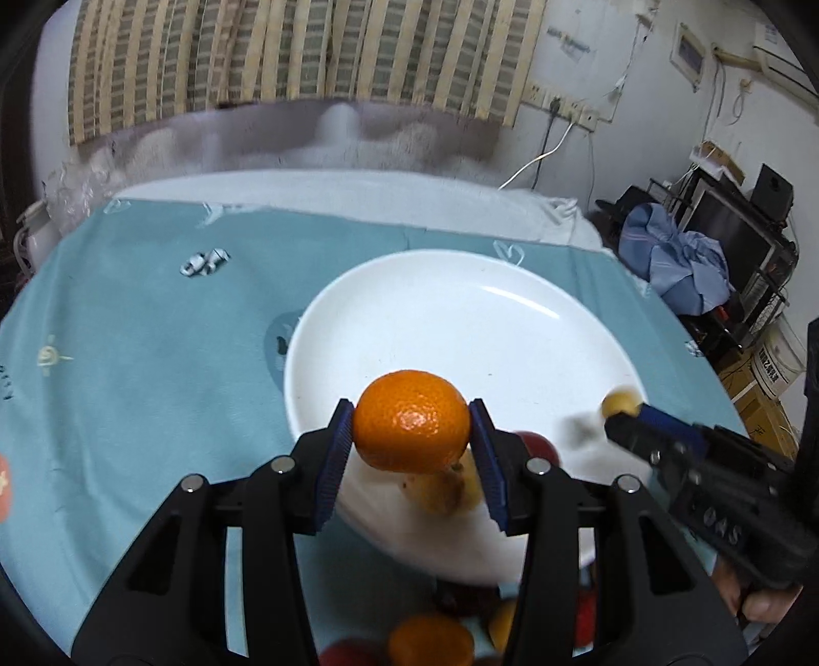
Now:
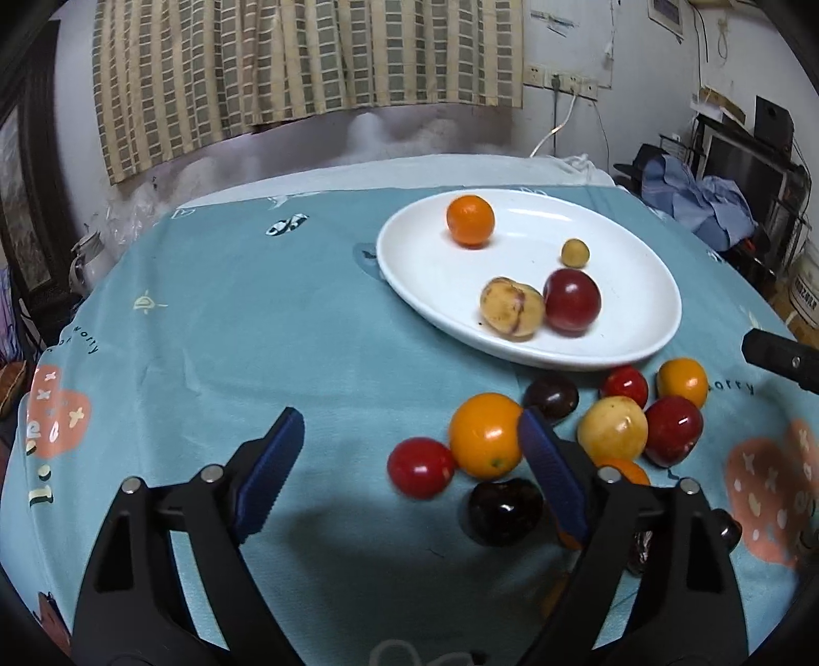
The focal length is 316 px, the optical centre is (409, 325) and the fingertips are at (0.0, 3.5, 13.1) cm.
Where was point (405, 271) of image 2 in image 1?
[314, 393]
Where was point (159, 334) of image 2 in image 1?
[62, 404]
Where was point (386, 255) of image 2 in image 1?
[296, 360]
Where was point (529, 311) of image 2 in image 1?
[465, 503]
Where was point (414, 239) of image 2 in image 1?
[344, 328]
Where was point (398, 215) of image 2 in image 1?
[332, 288]
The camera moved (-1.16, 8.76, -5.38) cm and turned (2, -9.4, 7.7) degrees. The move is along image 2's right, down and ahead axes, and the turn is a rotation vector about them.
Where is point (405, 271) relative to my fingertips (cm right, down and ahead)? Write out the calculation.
In image 1: (314, 393)
Lens distortion: small
With the camera's turn undone = (314, 393) rotated by (-2, 9.4, -7.7) degrees = (378, 411)
Shift in y = 411 - 271 = 140 px
Pixels from centre = 411 - 325 = 86 px
Depth = (focal length * move down - pixels from centre * move ahead) / shift = (316 * 8.76 - 86 * (-5.38)) / 140 = (2768.16 - (-462.68)) / 140 = 3230.84 / 140 = 23.1 cm
Right of the camera = (x - centre x) * depth / focal length = (405 - 409) * 23.1 / 316 = -0.3 cm
Down from the camera = (y - centre y) * depth / focal length = (271 - 325) * 23.1 / 316 = -3.9 cm
Offset = (right, down, depth) - fingertips = (-0.3, -3.9, 23.1) - (0.0, 3.5, 13.1) = (-0.3, -7.4, 10.0) cm
Between the fingers? no
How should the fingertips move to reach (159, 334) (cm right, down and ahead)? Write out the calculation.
In image 1: (62, 404)
Lens distortion: too large to triangulate
Estimated depth ≈ 19.9 cm
Right of the camera ≈ -20.6 cm
Down from the camera ≈ 0.8 cm
Offset = (right, down, depth) - fingertips = (-20.6, 0.8, 19.9) - (0.0, 3.5, 13.1) = (-20.6, -2.7, 6.8) cm
Between the fingers? no
